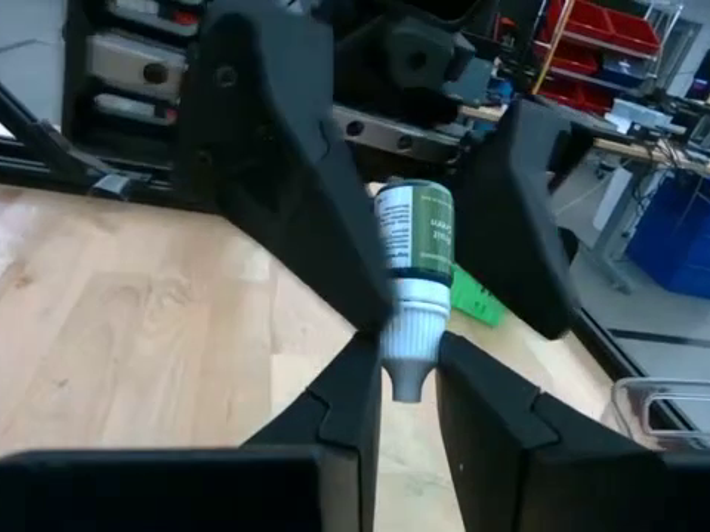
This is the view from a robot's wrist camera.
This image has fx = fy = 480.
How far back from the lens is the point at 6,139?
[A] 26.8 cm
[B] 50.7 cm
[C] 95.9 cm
[B] 50.7 cm
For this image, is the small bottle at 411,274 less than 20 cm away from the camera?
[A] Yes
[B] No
[A] Yes
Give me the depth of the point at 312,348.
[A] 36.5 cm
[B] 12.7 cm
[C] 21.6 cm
[A] 36.5 cm
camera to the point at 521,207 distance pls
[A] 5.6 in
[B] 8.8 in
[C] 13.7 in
[A] 5.6 in
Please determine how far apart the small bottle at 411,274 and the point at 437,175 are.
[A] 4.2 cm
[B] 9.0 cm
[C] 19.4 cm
[B] 9.0 cm
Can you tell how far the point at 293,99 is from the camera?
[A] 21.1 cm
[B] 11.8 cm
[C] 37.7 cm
[B] 11.8 cm
